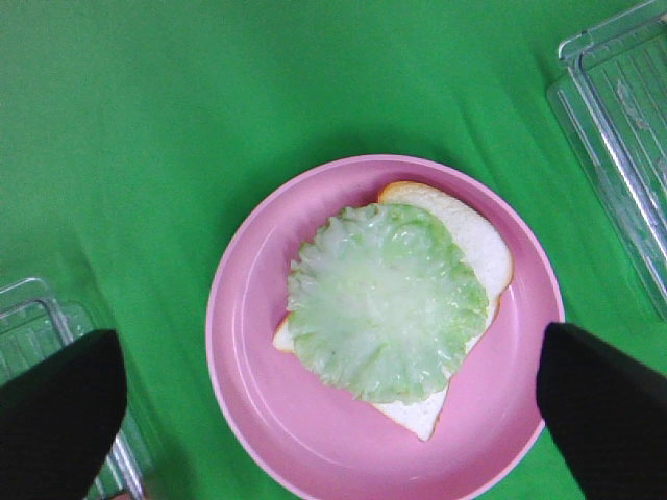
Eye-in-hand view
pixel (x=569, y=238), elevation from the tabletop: 0 millimeters.
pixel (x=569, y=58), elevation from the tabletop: 44 millimeters.
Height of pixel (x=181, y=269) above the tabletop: 0 millimeters.
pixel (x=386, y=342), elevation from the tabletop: 28 millimeters.
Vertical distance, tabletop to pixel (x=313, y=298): 27 millimeters.
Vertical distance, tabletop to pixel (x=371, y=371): 29 millimeters.
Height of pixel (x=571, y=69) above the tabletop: 44 millimeters.
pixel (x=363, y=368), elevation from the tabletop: 29 millimeters.
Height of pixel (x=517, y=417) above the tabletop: 20 millimeters.
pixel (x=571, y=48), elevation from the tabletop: 45 millimeters.
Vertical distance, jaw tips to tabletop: 205 millimeters.
